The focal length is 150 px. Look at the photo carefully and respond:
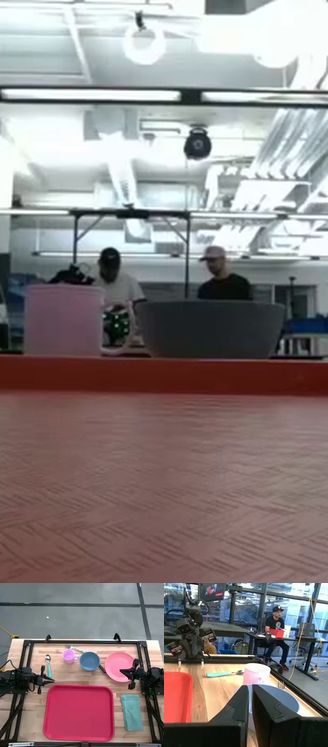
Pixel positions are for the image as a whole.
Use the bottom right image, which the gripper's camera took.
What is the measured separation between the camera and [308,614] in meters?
3.850

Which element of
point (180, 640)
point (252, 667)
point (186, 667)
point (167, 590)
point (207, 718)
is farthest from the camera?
point (167, 590)

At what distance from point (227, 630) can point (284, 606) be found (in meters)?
2.724

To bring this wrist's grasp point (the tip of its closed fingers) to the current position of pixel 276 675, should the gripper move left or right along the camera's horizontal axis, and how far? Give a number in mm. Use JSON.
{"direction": "right", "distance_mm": 133}

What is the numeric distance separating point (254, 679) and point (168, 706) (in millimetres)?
251

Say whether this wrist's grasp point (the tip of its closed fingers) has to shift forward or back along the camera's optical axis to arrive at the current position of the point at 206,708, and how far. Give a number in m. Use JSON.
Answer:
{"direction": "forward", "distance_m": 0.274}

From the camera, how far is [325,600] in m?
3.870

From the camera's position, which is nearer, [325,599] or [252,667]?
[252,667]

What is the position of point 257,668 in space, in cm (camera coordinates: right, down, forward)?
(3.6, 1.2, 47.7)

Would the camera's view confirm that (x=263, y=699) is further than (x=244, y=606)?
No

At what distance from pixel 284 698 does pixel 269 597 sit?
3.485 meters

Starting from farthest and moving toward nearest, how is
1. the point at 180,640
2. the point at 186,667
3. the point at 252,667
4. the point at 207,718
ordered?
the point at 186,667 → the point at 180,640 → the point at 252,667 → the point at 207,718

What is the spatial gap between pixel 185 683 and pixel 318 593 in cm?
418.8

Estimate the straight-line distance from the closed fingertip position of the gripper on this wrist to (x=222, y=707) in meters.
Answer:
0.312

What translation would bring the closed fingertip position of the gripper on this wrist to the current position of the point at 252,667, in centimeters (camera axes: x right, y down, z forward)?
(1.7, -0.9, 37.0)

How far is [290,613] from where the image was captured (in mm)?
3712

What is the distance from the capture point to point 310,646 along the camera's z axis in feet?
10.884

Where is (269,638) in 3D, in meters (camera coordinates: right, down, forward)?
(0.423, -0.480, 2.700)

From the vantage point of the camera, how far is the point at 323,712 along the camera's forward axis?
17.05 inches

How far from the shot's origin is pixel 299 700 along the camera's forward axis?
49.1cm

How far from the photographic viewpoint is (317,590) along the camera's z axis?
3690mm

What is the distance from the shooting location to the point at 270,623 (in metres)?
2.935

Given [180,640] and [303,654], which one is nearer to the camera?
[180,640]

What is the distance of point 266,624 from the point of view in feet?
9.621

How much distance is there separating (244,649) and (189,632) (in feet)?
8.239

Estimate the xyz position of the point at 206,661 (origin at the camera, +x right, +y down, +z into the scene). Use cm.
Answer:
(-20.9, -2.1, 76.7)

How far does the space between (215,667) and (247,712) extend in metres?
0.676
